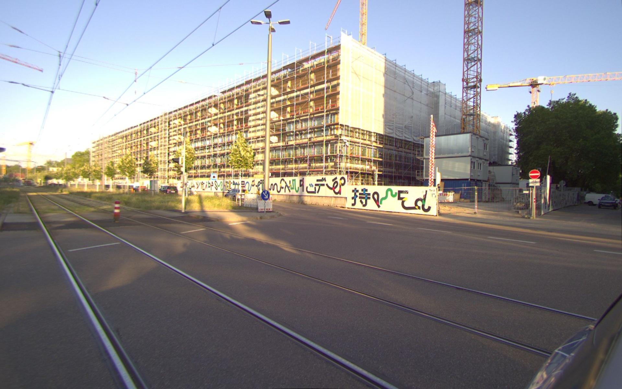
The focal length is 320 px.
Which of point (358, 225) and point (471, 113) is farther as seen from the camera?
point (471, 113)

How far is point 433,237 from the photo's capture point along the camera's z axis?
10.7m

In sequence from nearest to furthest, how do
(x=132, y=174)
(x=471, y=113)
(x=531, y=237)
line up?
(x=531, y=237), (x=132, y=174), (x=471, y=113)

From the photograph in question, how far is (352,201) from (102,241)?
2315 centimetres

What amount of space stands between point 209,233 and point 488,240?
28.9ft

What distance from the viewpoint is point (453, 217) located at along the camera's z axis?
20574 millimetres

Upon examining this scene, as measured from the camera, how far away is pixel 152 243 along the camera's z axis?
814 centimetres

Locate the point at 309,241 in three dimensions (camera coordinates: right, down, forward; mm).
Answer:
(79, 1371, 9011)

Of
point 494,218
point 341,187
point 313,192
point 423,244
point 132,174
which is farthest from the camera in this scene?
point 132,174

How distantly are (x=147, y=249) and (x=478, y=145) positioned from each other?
140 ft

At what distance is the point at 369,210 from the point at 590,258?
19.0m

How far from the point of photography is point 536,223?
61.6ft

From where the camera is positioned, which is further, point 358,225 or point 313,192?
point 313,192

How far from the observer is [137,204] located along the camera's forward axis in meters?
21.9

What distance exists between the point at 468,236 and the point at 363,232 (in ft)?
11.8

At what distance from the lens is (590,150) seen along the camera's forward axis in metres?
64.5

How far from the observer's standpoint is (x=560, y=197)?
34845 millimetres

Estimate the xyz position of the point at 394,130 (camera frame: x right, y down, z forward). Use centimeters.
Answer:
(1413, -931, 5176)

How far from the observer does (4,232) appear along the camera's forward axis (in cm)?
941

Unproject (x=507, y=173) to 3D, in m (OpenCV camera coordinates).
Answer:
(32.47, -2.64, 51.96)

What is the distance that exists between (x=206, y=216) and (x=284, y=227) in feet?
15.0

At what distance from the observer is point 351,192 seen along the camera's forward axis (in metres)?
29.6

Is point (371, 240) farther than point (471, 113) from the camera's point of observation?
No
